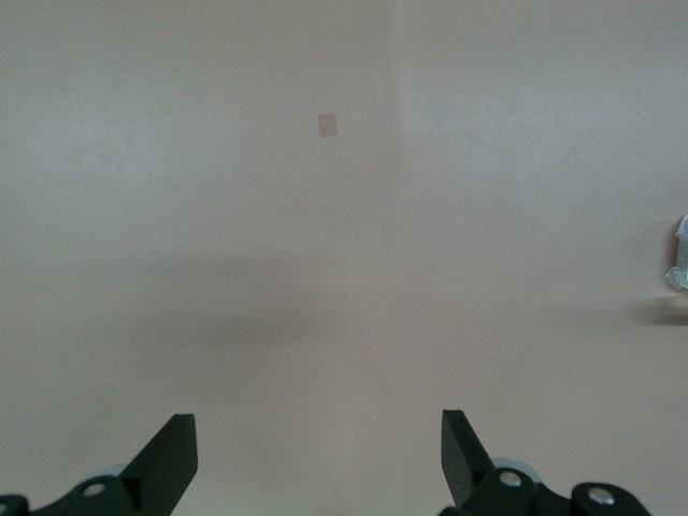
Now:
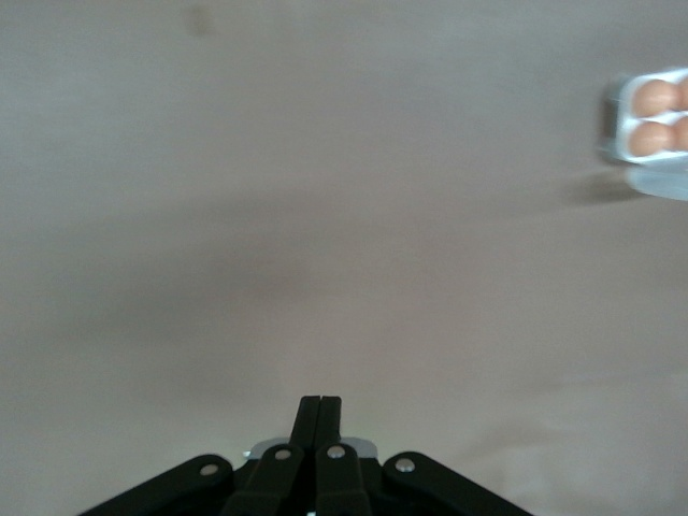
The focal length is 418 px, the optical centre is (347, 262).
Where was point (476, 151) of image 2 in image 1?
[553, 263]
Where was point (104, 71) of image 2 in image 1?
[239, 154]
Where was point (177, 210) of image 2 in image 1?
[273, 278]
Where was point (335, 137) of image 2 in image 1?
[428, 234]
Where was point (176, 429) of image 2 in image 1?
[219, 492]
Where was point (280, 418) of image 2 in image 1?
[325, 496]
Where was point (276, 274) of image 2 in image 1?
[351, 350]
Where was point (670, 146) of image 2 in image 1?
out of view
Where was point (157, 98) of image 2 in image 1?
[278, 181]
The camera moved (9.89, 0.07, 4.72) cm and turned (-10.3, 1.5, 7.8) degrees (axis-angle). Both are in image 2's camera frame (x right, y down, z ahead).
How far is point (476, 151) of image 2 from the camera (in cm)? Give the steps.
In image 1: (553, 263)
Lens distortion: small
With the camera's turn undone = (553, 263) rotated by (10.3, -1.5, -7.8) degrees = (537, 160)
Parallax in x = 537 - 476 = 61 px
Pixels from centre = 537 - 347 = 190 px
Depth = (focal length * move right - pixels from centre * move ahead) / parallax = (418 * 9.89 - 190 * 4.72) / 61 = (4134.02 - 896.8) / 61 = 3237.22 / 61 = 53.1 cm
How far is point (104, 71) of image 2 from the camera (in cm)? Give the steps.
In image 1: (239, 154)
Lens distortion: small
With the camera's turn undone = (239, 154) rotated by (10.3, -1.5, -7.8) degrees = (200, 86)
Parallax in x = 200 - 104 = 96 px
Pixels from centre = 200 - 347 = -147 px
Depth = (focal length * move right - pixels from centre * move ahead) / parallax = (418 * 9.89 - (-147) * 4.72) / 96 = (4134.02 - (-693.84)) / 96 = 4827.86 / 96 = 50.3 cm
